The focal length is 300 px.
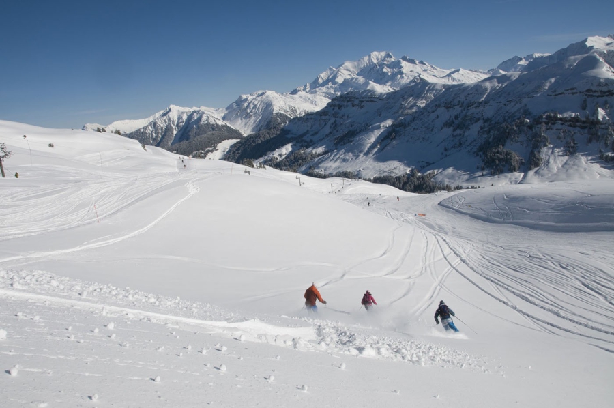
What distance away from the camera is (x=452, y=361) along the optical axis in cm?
855

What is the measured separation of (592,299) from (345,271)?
13.2 metres

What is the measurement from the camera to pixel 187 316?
823cm

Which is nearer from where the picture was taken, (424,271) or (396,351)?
(396,351)

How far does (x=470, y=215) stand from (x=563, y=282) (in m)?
24.5

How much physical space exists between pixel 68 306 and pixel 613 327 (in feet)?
68.4

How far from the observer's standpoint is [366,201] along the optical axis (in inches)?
2274

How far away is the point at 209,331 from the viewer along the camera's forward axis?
7336 millimetres

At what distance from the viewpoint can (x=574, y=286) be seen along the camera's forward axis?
1758 centimetres

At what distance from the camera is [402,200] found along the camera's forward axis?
182ft

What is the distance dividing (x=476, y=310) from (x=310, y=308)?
29.5ft

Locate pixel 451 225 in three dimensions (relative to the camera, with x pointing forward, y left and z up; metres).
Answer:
(37.03, -17.84, -2.66)

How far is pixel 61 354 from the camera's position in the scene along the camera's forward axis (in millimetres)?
4590

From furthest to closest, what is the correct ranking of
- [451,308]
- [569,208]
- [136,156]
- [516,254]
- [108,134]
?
[108,134] > [136,156] > [569,208] > [516,254] > [451,308]

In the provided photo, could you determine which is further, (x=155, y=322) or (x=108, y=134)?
(x=108, y=134)

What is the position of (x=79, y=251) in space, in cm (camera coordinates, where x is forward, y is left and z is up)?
(1409, 1070, -223)

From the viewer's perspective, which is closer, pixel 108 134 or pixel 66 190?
pixel 66 190

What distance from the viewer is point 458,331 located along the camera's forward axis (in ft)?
39.7

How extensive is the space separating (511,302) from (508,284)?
289cm

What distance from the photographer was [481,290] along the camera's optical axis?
59.3ft

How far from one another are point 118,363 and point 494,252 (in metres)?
28.0

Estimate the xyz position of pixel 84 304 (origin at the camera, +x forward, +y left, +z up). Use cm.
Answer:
(753, 560, -253)

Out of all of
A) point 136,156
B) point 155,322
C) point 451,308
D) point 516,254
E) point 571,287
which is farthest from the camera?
point 136,156
